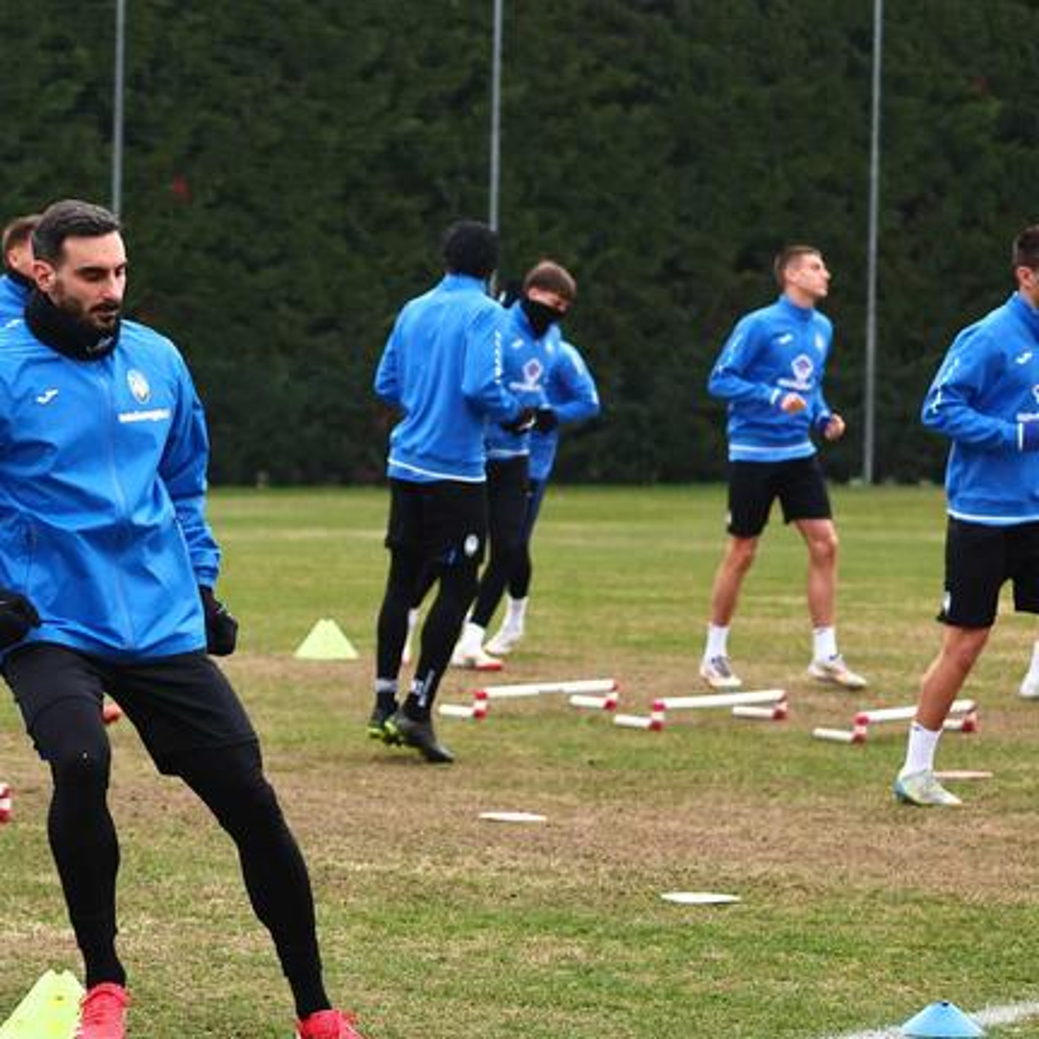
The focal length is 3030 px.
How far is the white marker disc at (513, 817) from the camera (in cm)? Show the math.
Opposite edges: (478, 816), (547, 818)
Real size ≈ 23.3 cm
Size in pixels = √((547 − 478)² + (818 − 816)²) = 69 px
Depth = focal length × real size / size in pixels = 3030 × 23.3 / 69 = 1023.2 cm
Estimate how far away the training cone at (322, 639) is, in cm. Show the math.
Opposite edges: (293, 654), (358, 654)
Real size ≈ 34.9 cm
Size in pixels = 358 − 293 = 65 px
Depth = focal length × real size / size in pixels = 3030 × 34.9 / 65 = 1626.9 cm
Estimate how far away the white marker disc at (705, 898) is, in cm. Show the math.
Opposite edges: (660, 898), (740, 900)
Real size ≈ 22.7 cm
Size in pixels = √((740 − 660)² + (900 − 898)²) = 80 px
Depth = focal length × real size / size in pixels = 3030 × 22.7 / 80 = 859.8 cm
